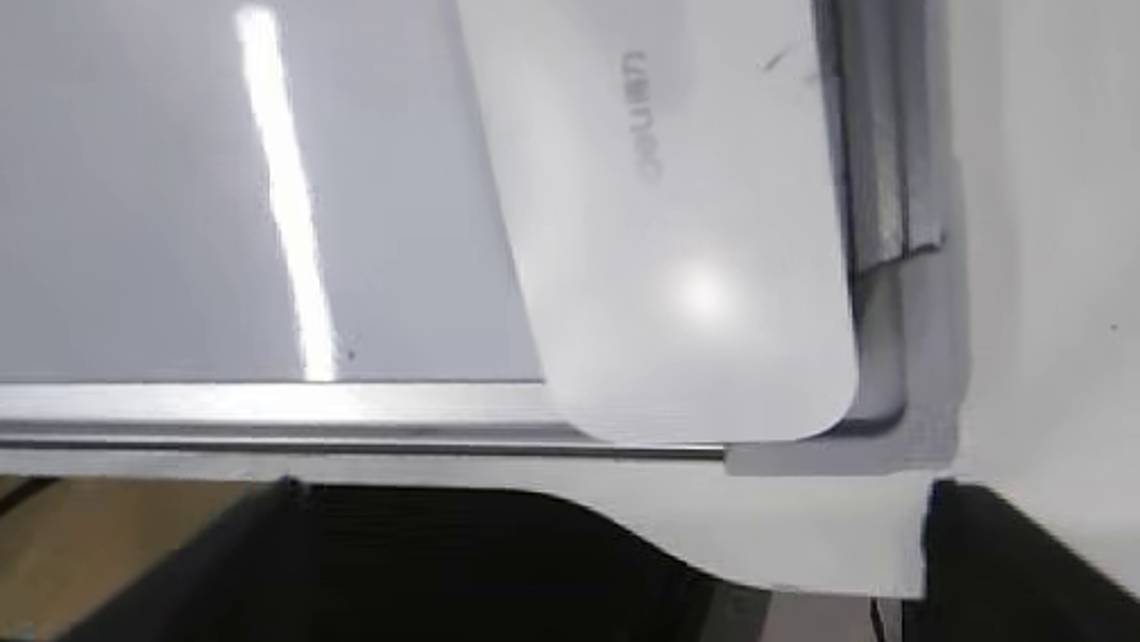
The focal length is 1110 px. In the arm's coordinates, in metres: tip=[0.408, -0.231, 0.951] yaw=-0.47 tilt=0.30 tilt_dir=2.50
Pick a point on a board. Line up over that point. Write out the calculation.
Board: pixel (162, 164)
Going straight down, the gripper lands at: (743, 293)
Offset right in the picture ≈ -0.144 m
Offset up in the picture ≈ 0.006 m
Picture right, in the arm's axes = (cos(yaw), sin(yaw)) = (cos(-0.47), sin(-0.47)) = (0.892, -0.453)
Picture up, in the arm's axes = (-sin(yaw), cos(yaw)) = (0.453, 0.892)
Move = offset right × picture right + offset up × picture up = -0.144 × (0.892, -0.453) + 0.006 × (0.453, 0.892) = (-0.126, 0.071) m
Target = tip + move = (0.408, -0.231) + (-0.126, 0.071) = (0.282, -0.160) m
Length of the move = √((-0.126)² + 0.071²) = 0.145 m
Already lined up (within 0.02 m)? 0.145 ≥ 0.02, so no
